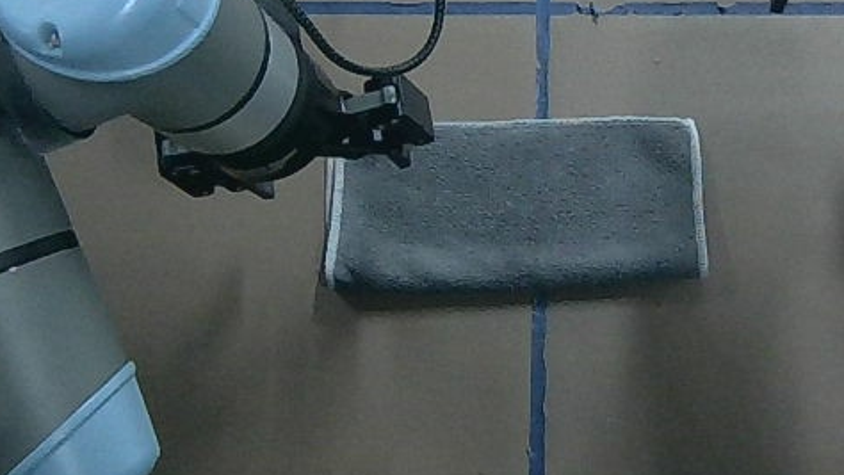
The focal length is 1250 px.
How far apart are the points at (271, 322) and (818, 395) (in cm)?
35.8
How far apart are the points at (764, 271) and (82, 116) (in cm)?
46.8
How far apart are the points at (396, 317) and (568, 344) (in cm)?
11.5
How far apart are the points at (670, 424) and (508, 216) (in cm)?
17.2
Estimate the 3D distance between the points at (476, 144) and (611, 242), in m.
0.116
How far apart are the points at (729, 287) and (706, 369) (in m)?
0.058
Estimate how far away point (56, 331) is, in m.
0.501
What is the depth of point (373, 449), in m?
0.787
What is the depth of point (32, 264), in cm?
50.1
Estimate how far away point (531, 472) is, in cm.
78.3
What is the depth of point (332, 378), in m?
0.803
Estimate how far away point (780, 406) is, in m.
0.795
